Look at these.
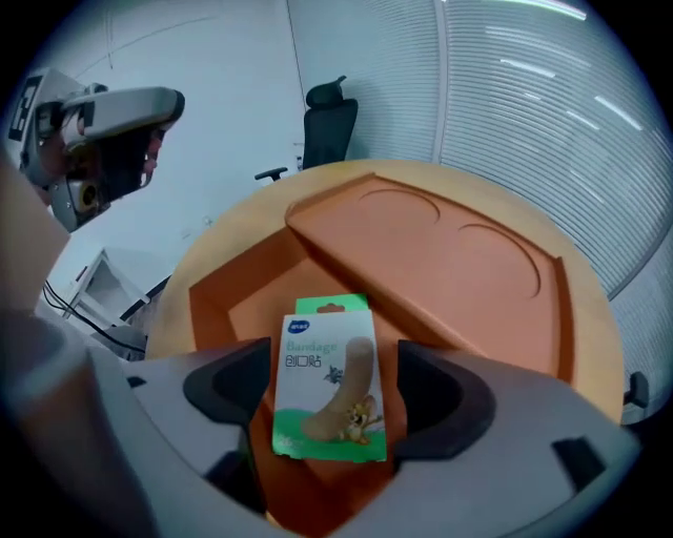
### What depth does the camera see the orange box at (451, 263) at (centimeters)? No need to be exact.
approximately 10 centimeters

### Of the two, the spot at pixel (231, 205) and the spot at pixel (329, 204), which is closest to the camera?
the spot at pixel (329, 204)

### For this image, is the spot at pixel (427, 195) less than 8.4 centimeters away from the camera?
no

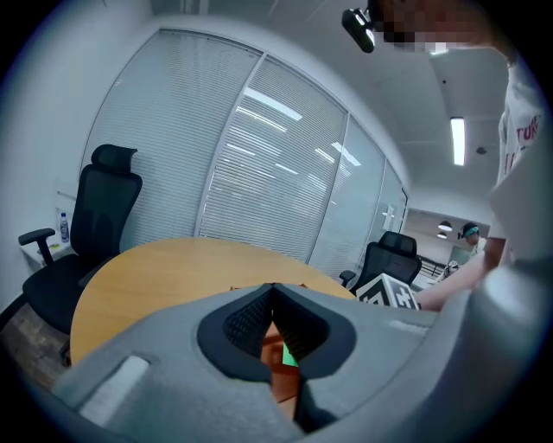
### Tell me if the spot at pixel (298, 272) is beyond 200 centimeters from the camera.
no

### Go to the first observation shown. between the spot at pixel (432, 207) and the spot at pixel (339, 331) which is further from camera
the spot at pixel (432, 207)

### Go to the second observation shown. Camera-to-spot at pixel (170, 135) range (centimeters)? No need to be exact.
approximately 65 centimeters

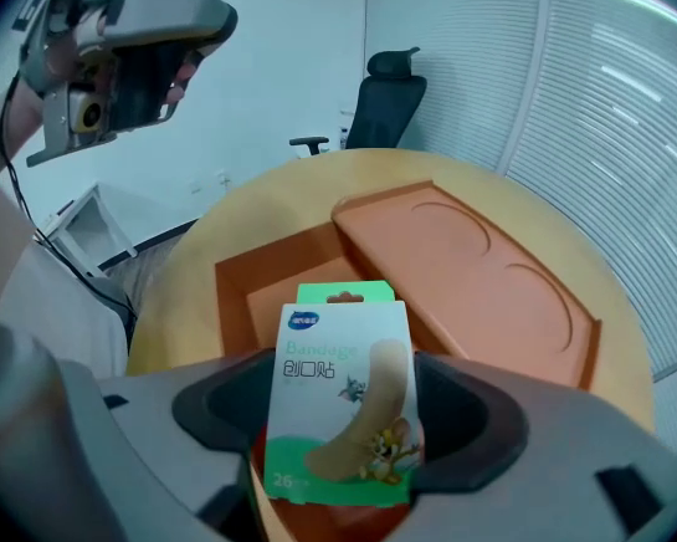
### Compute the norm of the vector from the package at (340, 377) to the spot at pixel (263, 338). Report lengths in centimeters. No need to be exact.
approximately 12 centimeters

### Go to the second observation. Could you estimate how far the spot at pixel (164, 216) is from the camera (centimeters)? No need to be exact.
approximately 76 centimeters

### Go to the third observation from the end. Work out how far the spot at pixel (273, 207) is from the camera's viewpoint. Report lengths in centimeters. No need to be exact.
approximately 33 centimeters

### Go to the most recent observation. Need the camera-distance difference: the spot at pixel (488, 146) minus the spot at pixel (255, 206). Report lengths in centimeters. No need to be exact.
approximately 25 centimeters

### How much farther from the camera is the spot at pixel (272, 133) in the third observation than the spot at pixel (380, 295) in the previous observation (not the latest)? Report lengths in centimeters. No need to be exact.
116 centimeters

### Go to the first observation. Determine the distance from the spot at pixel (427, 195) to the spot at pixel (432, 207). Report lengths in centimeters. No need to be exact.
approximately 2 centimeters

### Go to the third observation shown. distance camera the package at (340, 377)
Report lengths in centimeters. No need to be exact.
approximately 8 centimeters

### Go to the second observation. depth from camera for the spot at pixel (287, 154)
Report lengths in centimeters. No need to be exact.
approximately 102 centimeters

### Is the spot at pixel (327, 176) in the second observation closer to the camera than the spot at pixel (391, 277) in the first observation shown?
no

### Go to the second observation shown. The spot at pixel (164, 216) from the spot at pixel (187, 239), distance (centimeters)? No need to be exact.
approximately 32 centimeters

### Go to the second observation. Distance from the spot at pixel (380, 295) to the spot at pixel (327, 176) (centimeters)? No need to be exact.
approximately 130 centimeters

